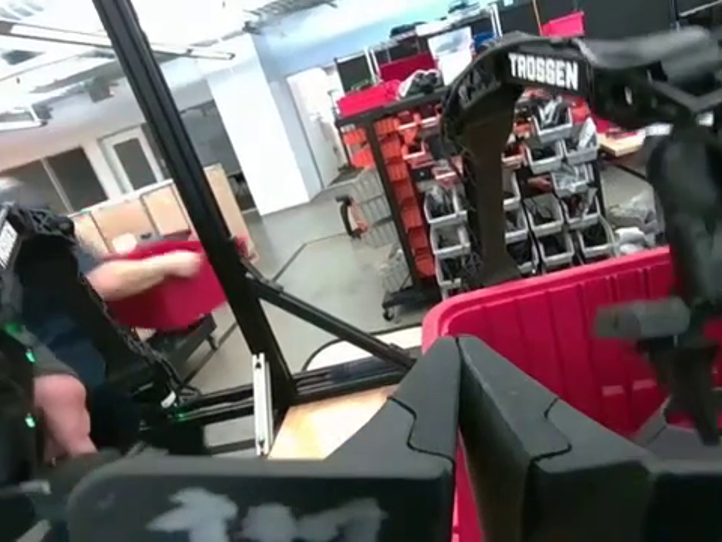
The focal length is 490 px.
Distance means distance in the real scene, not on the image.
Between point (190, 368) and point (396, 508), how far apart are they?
11.391 ft

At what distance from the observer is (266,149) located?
18.572 feet

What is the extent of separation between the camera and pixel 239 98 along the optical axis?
5529 mm

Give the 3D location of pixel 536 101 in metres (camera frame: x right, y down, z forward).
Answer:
(0.773, -0.745, 2.075)

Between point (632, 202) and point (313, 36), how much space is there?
3745mm

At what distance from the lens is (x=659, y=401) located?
0.487 m

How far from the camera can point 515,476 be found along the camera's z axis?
63 millimetres

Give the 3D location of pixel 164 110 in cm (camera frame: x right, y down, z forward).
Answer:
(-25.9, -21.3, 67.3)

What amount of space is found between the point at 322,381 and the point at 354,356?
2.89 inches

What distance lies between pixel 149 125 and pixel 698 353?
67.8 cm

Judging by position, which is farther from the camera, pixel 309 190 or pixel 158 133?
pixel 309 190

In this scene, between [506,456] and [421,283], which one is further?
[421,283]

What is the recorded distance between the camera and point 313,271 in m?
4.306

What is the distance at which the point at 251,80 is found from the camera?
17.894ft

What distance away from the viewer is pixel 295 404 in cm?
82.2

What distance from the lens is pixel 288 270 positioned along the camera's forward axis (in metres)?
4.630

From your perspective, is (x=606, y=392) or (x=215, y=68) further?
(x=215, y=68)
